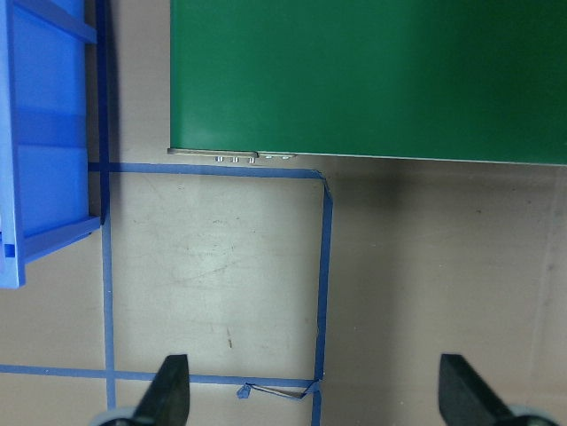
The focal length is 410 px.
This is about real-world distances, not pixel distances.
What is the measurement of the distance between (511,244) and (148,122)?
0.41 meters

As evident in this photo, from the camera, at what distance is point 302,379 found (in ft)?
1.55

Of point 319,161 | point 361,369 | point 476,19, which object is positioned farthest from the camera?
point 361,369

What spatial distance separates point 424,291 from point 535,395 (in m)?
0.18

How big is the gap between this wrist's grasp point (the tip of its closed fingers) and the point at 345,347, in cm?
32.3

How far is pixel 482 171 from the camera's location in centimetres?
43.2

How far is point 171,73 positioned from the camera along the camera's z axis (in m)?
0.36

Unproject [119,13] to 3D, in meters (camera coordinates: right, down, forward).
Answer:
(-0.168, -0.202, 0.413)

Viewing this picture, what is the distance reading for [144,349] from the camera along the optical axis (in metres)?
0.47

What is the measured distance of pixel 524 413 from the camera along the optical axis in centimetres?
47.4

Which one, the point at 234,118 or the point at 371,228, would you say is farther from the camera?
the point at 371,228

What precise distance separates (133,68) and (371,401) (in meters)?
0.45

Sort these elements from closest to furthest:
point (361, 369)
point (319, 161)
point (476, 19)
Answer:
point (476, 19) < point (319, 161) < point (361, 369)

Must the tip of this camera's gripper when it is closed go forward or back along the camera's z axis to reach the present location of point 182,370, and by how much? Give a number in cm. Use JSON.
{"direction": "back", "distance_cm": 2.5}

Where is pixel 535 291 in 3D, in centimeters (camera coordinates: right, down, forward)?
(27.5, 8.4, 45.1)

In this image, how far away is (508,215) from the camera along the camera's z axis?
0.44m

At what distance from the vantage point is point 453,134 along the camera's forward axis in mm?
356

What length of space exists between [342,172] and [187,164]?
0.16 metres

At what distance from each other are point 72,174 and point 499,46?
1.341 feet

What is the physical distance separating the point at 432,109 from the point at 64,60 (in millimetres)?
336

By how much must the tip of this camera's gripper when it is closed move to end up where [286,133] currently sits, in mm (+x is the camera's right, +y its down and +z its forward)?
(-12, -128, 198)

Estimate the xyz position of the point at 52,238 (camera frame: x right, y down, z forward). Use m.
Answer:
(-0.204, 0.021, 0.360)

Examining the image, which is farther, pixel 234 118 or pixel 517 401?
pixel 517 401

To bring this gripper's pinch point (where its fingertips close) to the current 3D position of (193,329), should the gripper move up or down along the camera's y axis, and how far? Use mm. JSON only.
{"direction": "down", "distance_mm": 73}

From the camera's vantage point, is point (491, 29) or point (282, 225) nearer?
point (491, 29)

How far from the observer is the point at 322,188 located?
1.435 feet

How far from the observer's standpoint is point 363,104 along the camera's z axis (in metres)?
0.35
